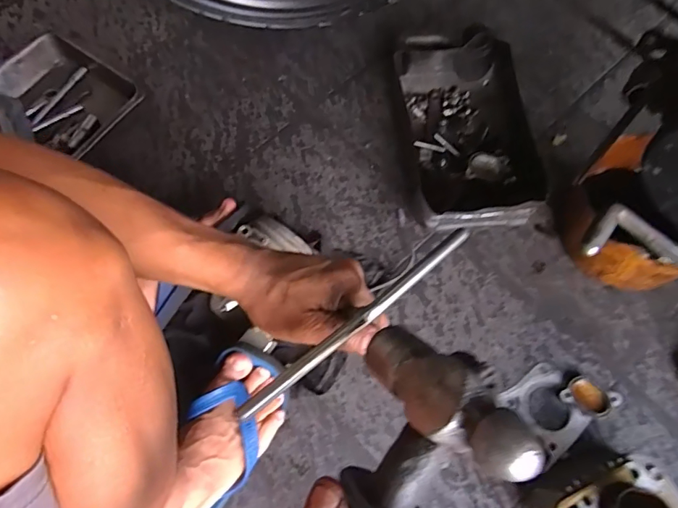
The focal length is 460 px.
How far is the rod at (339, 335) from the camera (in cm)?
30.0
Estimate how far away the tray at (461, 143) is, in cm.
68.7
